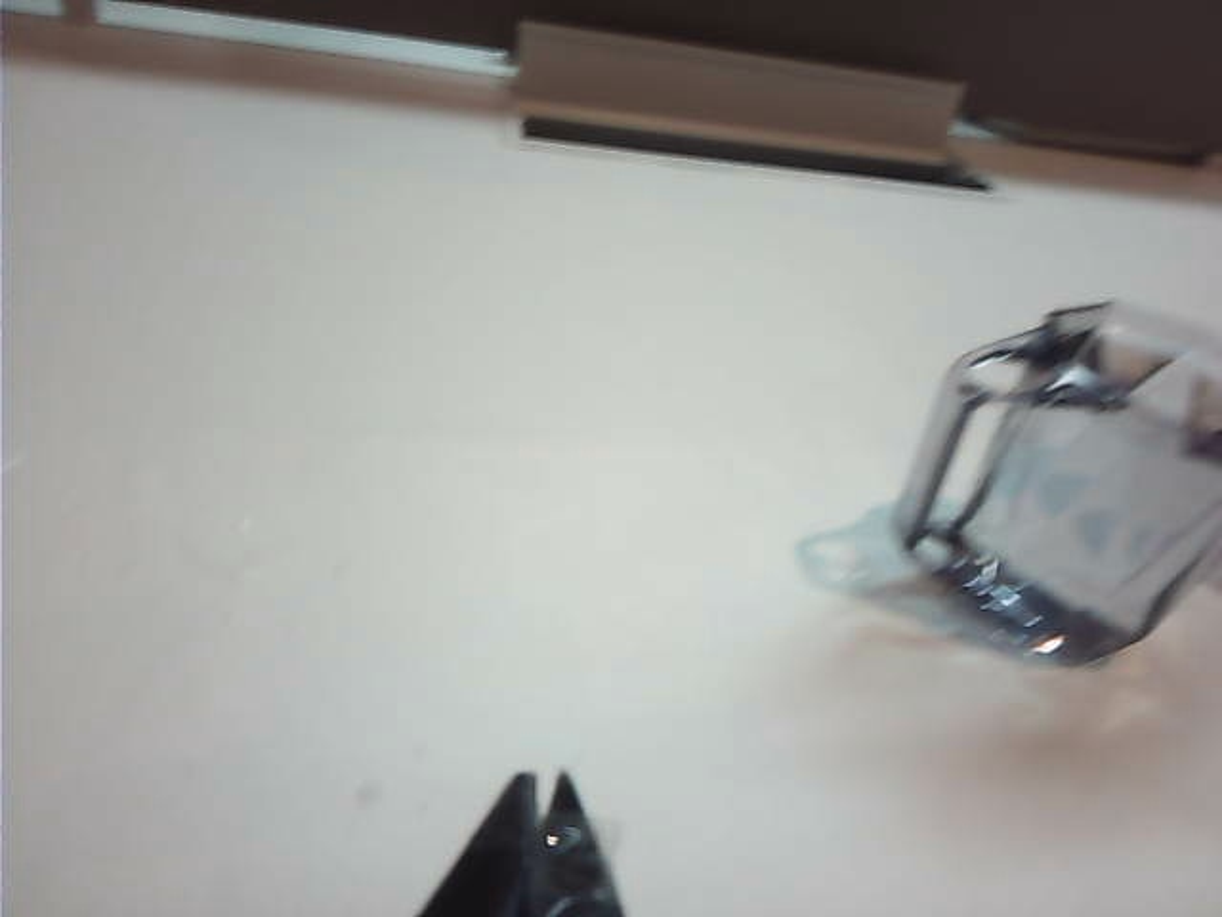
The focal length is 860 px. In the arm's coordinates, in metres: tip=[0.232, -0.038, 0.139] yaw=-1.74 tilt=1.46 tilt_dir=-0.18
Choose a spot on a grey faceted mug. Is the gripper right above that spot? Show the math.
Grey faceted mug: pixel (1068, 501)
Spot straight below the gripper: below the image
Offset right in the image ~ 0.147 m
Offset up in the image ~ 0.151 m
Image right, in the arm's axes = (cos(yaw), sin(yaw)) = (cos(-1.74), sin(-1.74)) = (-0.168, -0.986)
Image up, in the arm's axes = (-sin(yaw), cos(yaw)) = (0.986, -0.168)
Move = offset right * image right + offset up * image up = 0.147 * (-0.168, -0.986) + 0.151 * (0.986, -0.168) = (0.124, -0.170) m
New position = tip + move = (0.232, -0.038) + (0.124, -0.170) = (0.356, -0.208) m
Length of the move = sqrt(0.124**2 + (-0.170)**2) = 0.210 m
Lined up (within 0.02 m)? 0.210 >= 0.02, so no
